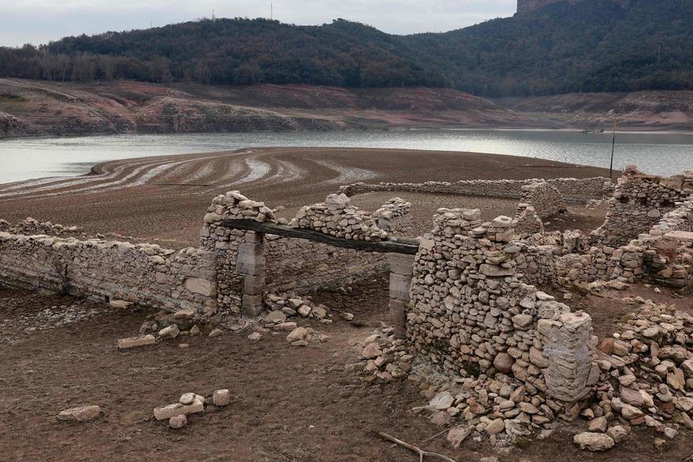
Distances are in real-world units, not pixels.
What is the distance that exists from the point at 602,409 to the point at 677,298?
4.84 metres

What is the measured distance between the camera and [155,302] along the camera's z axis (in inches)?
487

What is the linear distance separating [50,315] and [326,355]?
23.4ft

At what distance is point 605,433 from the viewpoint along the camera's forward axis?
6471 mm

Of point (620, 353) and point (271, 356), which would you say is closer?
point (620, 353)

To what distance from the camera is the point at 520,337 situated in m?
7.40

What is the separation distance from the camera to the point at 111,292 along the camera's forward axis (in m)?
13.0

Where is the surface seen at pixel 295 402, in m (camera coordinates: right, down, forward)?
(-0.76, 2.53, 8.23)

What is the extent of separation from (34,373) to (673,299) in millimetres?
11759

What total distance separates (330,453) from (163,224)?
1860 cm

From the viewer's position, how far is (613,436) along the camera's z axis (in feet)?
21.0

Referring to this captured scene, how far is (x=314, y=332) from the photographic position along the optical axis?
417 inches

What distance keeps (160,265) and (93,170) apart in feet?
134

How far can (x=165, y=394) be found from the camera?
8.70 meters

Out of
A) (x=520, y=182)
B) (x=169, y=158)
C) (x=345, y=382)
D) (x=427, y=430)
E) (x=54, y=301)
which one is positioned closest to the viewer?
(x=427, y=430)

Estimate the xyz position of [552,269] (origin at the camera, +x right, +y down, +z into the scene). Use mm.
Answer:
(3630, 680, 9563)

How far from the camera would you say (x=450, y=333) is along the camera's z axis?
8297mm

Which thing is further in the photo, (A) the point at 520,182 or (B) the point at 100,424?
(A) the point at 520,182

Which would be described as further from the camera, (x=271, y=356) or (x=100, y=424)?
(x=271, y=356)

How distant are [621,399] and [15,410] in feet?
28.3

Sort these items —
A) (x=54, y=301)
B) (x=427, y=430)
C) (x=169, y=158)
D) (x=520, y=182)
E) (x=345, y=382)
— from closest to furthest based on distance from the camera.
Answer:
1. (x=427, y=430)
2. (x=345, y=382)
3. (x=54, y=301)
4. (x=520, y=182)
5. (x=169, y=158)

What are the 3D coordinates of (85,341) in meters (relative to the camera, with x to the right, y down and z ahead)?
(-5.27, 2.22, 11.18)

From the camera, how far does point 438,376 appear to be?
832 cm
